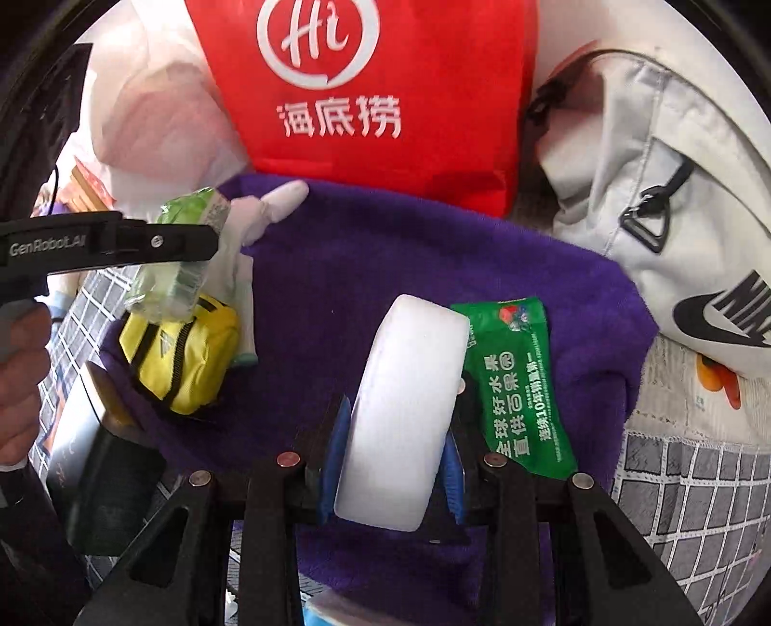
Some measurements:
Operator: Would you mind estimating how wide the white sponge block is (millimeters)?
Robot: 33 mm
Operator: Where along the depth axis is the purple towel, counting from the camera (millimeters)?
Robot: 200 mm
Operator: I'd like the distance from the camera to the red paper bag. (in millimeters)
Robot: 126 mm
